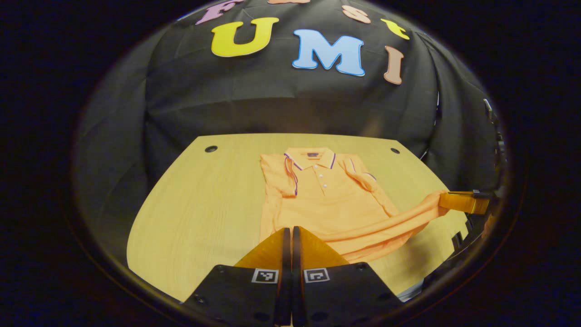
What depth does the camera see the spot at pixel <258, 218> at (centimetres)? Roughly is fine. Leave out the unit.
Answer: 31
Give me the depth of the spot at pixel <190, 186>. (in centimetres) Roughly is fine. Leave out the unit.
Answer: 37
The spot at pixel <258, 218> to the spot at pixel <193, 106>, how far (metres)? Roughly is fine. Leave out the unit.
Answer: 0.74
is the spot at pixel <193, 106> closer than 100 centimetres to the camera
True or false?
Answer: True
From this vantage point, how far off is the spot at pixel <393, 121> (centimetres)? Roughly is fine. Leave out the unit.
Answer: 68
